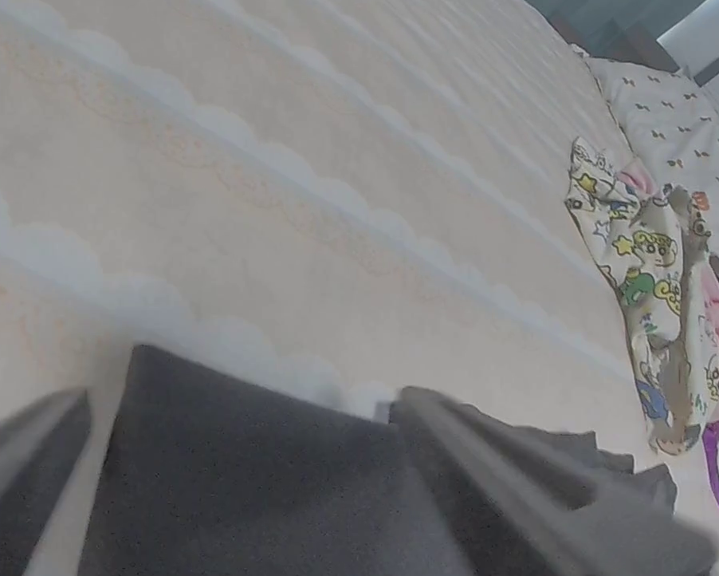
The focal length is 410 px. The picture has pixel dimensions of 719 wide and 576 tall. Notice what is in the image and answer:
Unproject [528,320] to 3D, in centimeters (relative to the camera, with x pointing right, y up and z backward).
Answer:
(9.7, -2.0, -24.2)

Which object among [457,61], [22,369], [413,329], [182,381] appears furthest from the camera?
[457,61]

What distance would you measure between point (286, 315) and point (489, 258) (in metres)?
0.141

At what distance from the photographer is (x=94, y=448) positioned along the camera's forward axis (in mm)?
91

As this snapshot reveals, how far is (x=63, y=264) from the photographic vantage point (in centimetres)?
9.0

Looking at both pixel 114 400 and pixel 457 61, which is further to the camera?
pixel 457 61

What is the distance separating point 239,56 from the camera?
0.522 feet

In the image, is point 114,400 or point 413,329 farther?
point 413,329

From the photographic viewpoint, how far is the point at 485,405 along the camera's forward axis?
7.48 inches

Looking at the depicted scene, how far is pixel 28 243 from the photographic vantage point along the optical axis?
0.084 meters

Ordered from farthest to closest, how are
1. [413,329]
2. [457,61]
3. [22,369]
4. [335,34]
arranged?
[457,61]
[335,34]
[413,329]
[22,369]

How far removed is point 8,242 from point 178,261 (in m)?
0.049

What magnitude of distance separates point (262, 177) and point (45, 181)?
7.7 centimetres

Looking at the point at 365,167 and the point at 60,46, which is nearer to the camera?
the point at 60,46

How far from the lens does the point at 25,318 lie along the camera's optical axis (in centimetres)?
8.1

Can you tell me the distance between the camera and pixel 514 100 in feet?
1.318

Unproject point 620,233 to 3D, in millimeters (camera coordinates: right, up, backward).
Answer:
(250, 40, -378)

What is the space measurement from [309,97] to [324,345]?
0.378 ft

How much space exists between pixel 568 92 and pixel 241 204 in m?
0.745

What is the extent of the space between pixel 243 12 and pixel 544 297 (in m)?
0.244

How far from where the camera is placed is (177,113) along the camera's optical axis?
128 mm

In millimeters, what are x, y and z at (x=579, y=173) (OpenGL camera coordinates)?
(231, 106, -410)

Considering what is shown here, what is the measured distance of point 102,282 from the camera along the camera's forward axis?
0.096m
